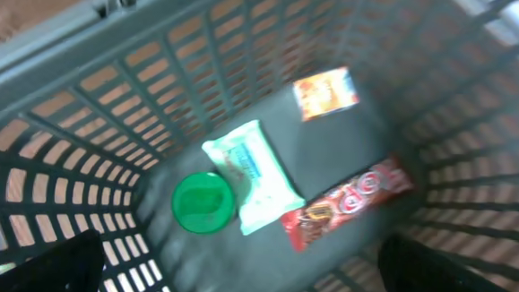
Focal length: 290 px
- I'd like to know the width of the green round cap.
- ~6 cm
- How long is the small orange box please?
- ~8 cm
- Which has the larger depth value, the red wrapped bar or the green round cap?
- the red wrapped bar
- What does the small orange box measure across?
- ~6 cm
